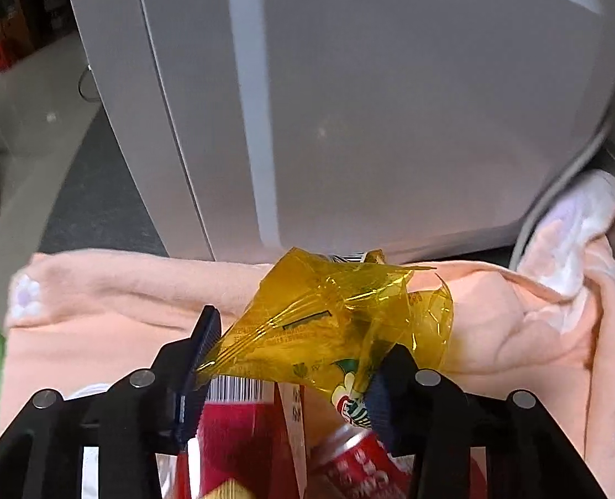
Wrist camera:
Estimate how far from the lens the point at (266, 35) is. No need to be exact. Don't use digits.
Ten centimetres
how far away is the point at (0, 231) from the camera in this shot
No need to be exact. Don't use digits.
One hundred twenty-one centimetres
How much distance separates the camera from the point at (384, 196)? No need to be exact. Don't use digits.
Eighteen centimetres
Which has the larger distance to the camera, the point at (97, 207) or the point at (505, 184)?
The point at (97, 207)
